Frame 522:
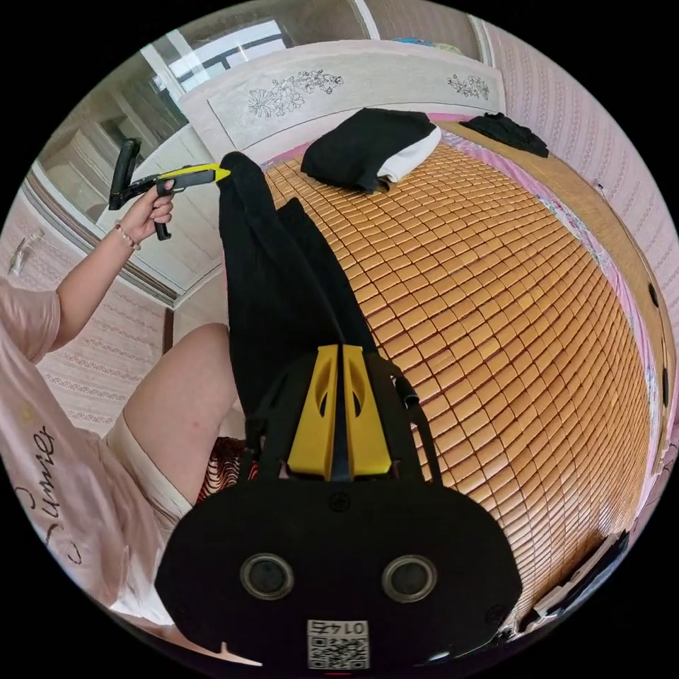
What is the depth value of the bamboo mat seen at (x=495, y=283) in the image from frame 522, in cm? About 25.6 centimeters from the camera.
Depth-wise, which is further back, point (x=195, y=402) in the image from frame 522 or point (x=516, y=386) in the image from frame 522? Point (x=195, y=402) in the image from frame 522 sits farther back.
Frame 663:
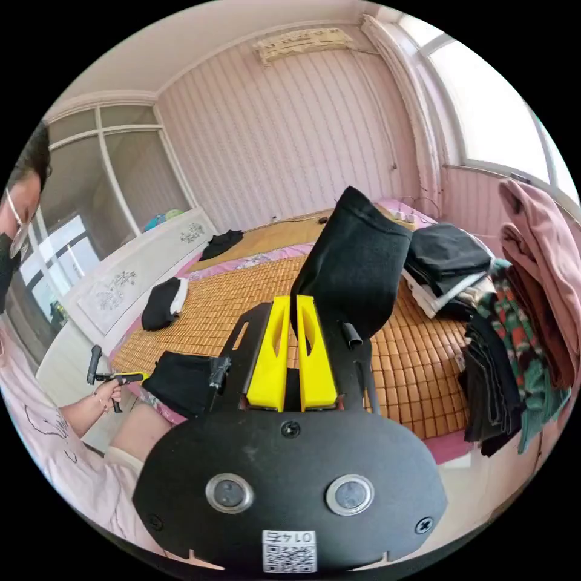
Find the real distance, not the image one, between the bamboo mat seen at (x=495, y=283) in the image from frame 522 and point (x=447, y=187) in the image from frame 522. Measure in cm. My estimate is 29.0 centimeters.
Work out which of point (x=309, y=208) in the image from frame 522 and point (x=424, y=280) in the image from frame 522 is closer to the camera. Point (x=424, y=280) in the image from frame 522 is closer to the camera.
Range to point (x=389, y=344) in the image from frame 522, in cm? Maybe 26.1 centimeters.
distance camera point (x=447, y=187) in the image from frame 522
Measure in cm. 34.0 centimeters from the camera.
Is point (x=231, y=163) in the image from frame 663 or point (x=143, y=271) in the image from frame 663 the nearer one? Point (x=143, y=271) in the image from frame 663 is the nearer one.
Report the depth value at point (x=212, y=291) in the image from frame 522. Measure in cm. 119.5 centimeters, roughly.
